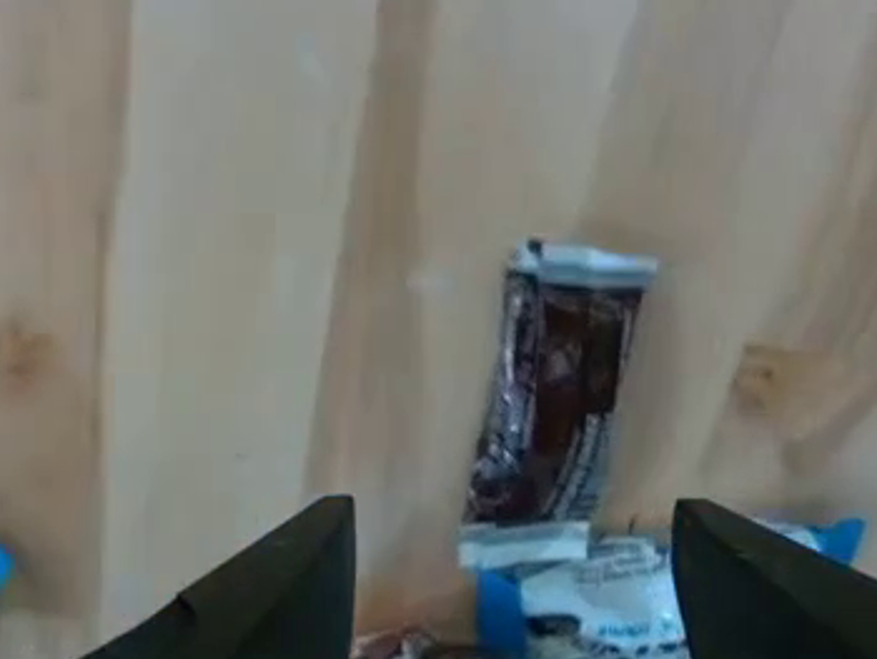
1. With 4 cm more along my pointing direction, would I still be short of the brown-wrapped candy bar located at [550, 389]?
Yes
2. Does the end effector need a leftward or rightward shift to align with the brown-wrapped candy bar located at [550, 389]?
right
